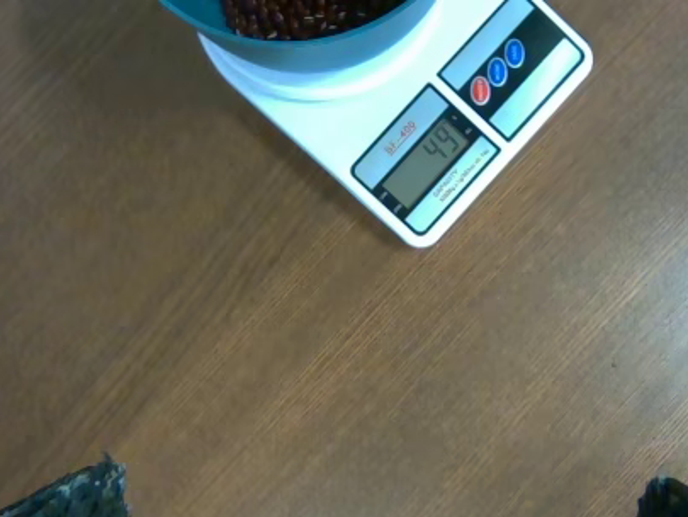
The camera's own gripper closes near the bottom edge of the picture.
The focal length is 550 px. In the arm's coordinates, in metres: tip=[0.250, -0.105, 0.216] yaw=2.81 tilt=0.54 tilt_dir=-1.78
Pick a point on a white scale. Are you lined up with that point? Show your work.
White scale: at (413, 121)
Going straight down, the gripper lands at: (415, 396)
Gap right in the picture ~ -0.001 m
Gap up in the picture ~ 0.154 m
Picture right, in the arm's axes = (cos(yaw), sin(yaw)) = (cos(2.81), sin(2.81)) = (-0.946, 0.326)
Picture up, in the arm's axes = (-sin(yaw), cos(yaw)) = (-0.326, -0.946)
Move = gap right * picture right + gap up * picture up = -0.001 * (-0.946, 0.326) + 0.154 * (-0.326, -0.946) = (-0.049, -0.146) m
Goal = tip + move = (0.250, -0.105) + (-0.049, -0.146) = (0.201, -0.251) m
Length of the move = sqrt((-0.049)**2 + (-0.146)**2) = 0.154 m
Lined up (within 0.02 m)? 0.154 >= 0.02, so no
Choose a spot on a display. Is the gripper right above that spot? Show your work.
Display: at (440, 147)
Going straight down, the gripper lands at: (415, 396)
Gap right in the picture ~ 0.014 m
Gap up in the picture ~ 0.140 m
Picture right, in the arm's axes = (cos(yaw), sin(yaw)) = (cos(2.81), sin(2.81)) = (-0.946, 0.326)
Picture up, in the arm's axes = (-sin(yaw), cos(yaw)) = (-0.326, -0.946)
Move = gap right * picture right + gap up * picture up = 0.014 * (-0.946, 0.326) + 0.140 * (-0.326, -0.946) = (-0.059, -0.128) m
Goal = tip + move = (0.250, -0.105) + (-0.059, -0.128) = (0.191, -0.233) m
Length of the move = sqrt((-0.059)**2 + (-0.128)**2) = 0.141 m
Lined up (within 0.02 m)? 0.141 >= 0.02, so no
